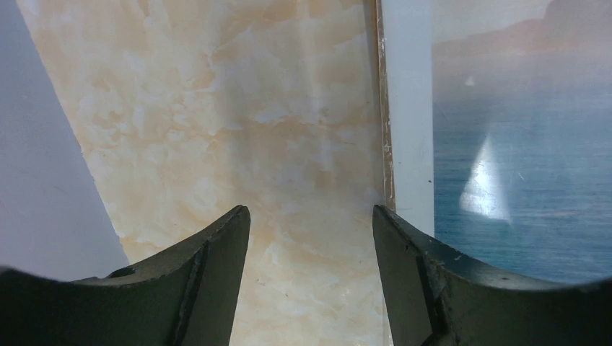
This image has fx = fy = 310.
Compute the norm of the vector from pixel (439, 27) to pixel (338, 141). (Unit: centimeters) Roughly 6.0 centimeters.
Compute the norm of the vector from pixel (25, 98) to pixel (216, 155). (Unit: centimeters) Roughly 13.7 centimeters.
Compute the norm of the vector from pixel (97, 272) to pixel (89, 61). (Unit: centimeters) Roughly 16.5 centimeters.
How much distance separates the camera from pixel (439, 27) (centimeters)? Depth: 11.4 centimeters.
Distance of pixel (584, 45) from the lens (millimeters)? I'd estimate 104 millimeters.
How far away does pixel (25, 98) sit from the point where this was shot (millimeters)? 193 millimeters.
